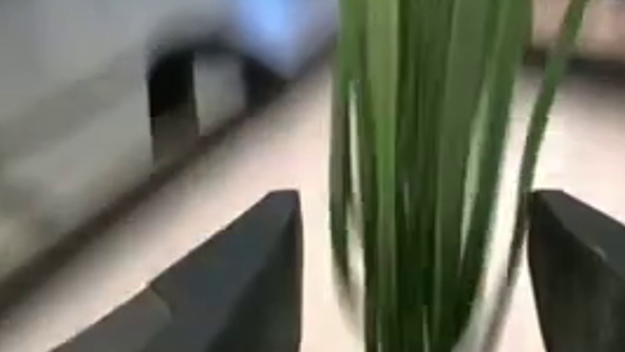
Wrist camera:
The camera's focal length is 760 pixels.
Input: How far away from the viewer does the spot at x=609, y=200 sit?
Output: Around 41.4 centimeters
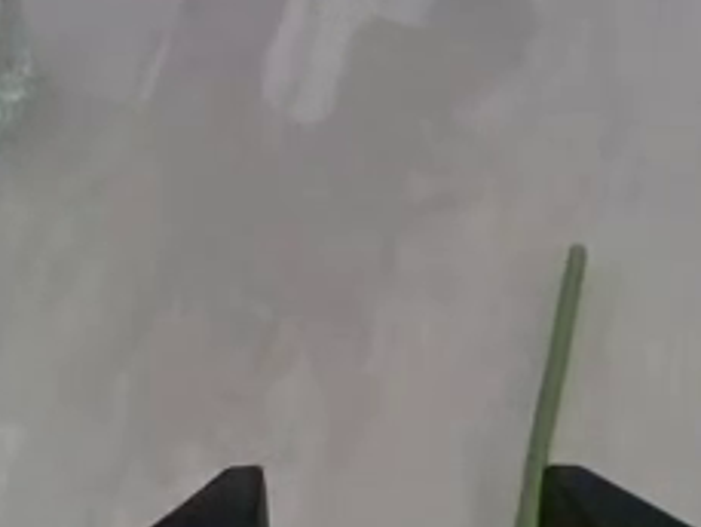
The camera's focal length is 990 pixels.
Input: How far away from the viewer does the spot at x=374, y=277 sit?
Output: Around 23.0 centimeters
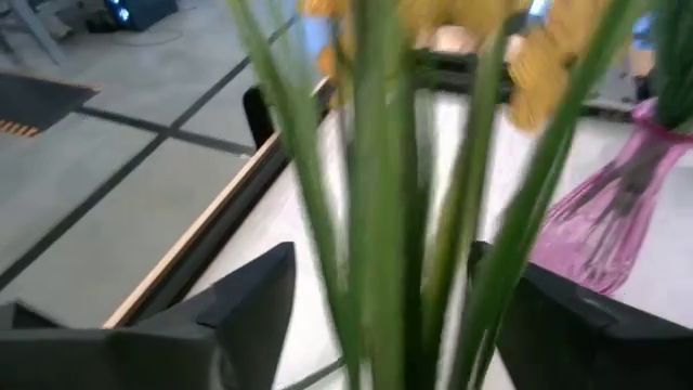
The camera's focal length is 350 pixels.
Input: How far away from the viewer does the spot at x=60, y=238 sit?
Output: Around 131.7 centimeters
